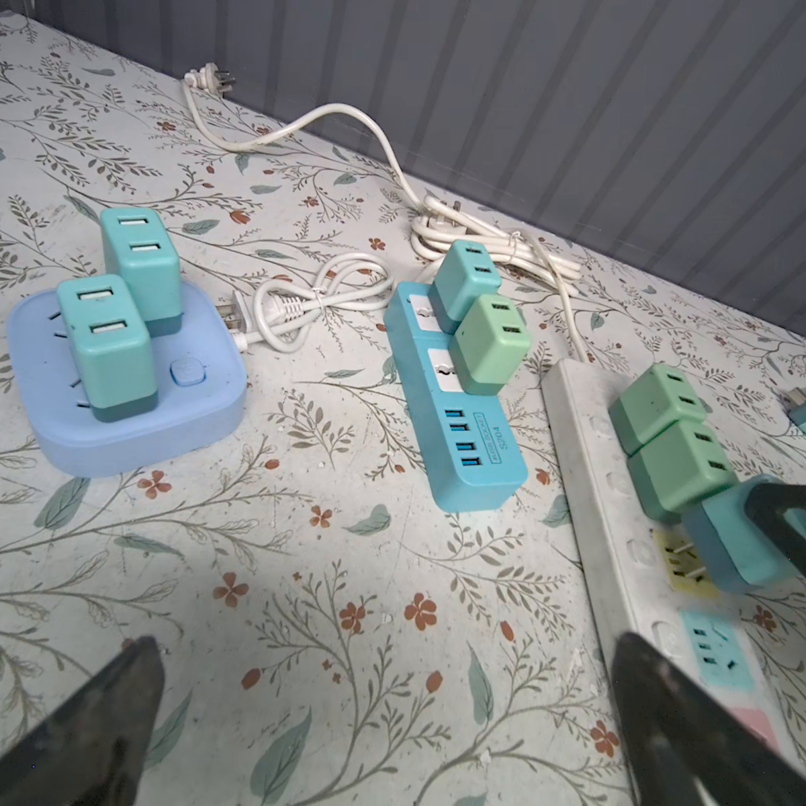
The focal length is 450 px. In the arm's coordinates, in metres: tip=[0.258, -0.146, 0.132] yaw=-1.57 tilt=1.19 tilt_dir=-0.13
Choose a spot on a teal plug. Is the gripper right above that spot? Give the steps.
Teal plug: pixel (110, 342)
Going straight down, the gripper lands at: (286, 739)
Error right in the picture ≈ -0.095 m
Error up in the picture ≈ 0.108 m
Picture right, in the arm's axes = (cos(yaw), sin(yaw)) = (cos(-1.57), sin(-1.57)) = (0.001, -1.000)
Picture up, in the arm's axes = (-sin(yaw), cos(yaw)) = (1.000, 0.001)
Move = error right × picture right + error up × picture up = -0.095 × (0.001, -1.000) + 0.108 × (1.000, 0.001) = (0.108, 0.095) m
Goal = tip + move = (0.258, -0.146) + (0.108, 0.095) = (0.366, -0.051) m
Distance to move = √(0.108² + 0.095²) = 0.144 m
Lined up (within 0.02 m)? 0.144 ≥ 0.02, so no
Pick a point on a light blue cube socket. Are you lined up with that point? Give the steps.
Light blue cube socket: pixel (141, 256)
Going straight down, the gripper lands at: (286, 739)
Error right in the picture ≈ -0.099 m
Error up in the picture ≈ 0.158 m
Picture right, in the arm's axes = (cos(yaw), sin(yaw)) = (cos(-1.57), sin(-1.57)) = (0.001, -1.000)
Picture up, in the arm's axes = (-sin(yaw), cos(yaw)) = (1.000, 0.001)
Move = error right × picture right + error up × picture up = -0.099 × (0.001, -1.000) + 0.158 × (1.000, 0.001) = (0.158, 0.099) m
Goal = tip + move = (0.258, -0.146) + (0.158, 0.099) = (0.416, -0.047) m
Distance to move = √(0.158² + 0.099²) = 0.186 m
Lined up (within 0.02 m)? 0.186 ≥ 0.02, so no
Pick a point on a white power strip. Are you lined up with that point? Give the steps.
White power strip: pixel (656, 597)
Going straight down, the gripper lands at: (286, 739)
Error right in the picture ≈ 0.185 m
Error up in the picture ≈ 0.059 m
Picture right, in the arm's axes = (cos(yaw), sin(yaw)) = (cos(-1.57), sin(-1.57)) = (0.001, -1.000)
Picture up, in the arm's axes = (-sin(yaw), cos(yaw)) = (1.000, 0.001)
Move = error right × picture right + error up × picture up = 0.185 × (0.001, -1.000) + 0.059 × (1.000, 0.001) = (0.059, -0.185) m
Goal = tip + move = (0.258, -0.146) + (0.059, -0.185) = (0.317, -0.331) m
Distance to move = √(0.059² + (-0.185)²) = 0.194 m
Lined up (within 0.02 m)? 0.194 ≥ 0.02, so no
